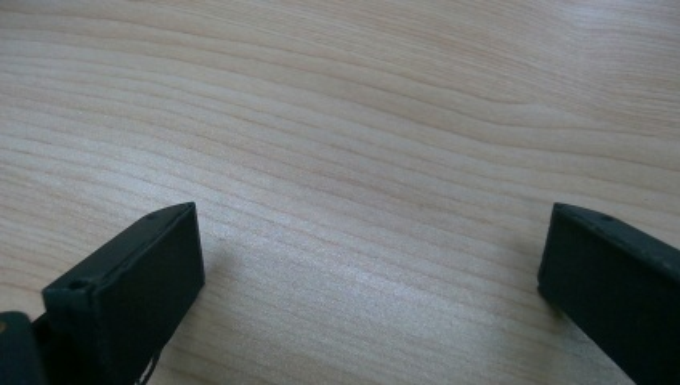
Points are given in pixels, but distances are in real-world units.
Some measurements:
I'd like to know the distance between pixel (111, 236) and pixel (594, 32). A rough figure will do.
approx. 0.19 meters
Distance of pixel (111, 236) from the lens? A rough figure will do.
approx. 0.10 meters
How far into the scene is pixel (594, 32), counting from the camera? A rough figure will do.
approx. 0.14 meters
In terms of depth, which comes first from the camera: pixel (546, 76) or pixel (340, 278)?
pixel (340, 278)
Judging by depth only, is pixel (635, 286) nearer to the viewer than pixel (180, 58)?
yes
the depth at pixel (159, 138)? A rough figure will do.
approx. 0.12 meters
